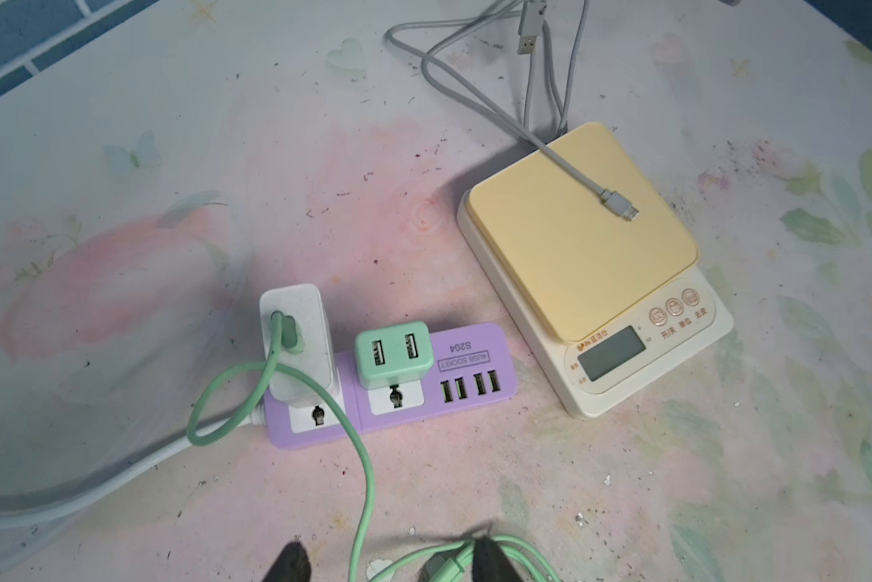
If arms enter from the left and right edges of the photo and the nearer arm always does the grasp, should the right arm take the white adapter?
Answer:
no
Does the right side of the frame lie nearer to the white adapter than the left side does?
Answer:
no
